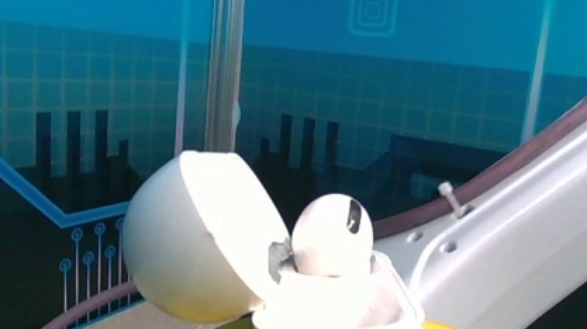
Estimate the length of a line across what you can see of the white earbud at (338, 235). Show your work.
Real span ≈ 1.2 cm
Endpoints: (292, 235), (372, 235)
Span in the image = 372 − 292 = 80 px
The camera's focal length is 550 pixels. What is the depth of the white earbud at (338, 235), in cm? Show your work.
Depth = focal length × real span / span in the image = 550 × 1.2 / 80 = 8.2 cm
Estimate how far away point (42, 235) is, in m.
0.703
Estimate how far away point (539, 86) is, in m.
0.706
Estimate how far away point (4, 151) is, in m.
0.644
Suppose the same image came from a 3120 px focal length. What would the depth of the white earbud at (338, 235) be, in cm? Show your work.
Depth = focal length × real span / span in the image = 3120 × 1.2 / 80 = 46.8 cm
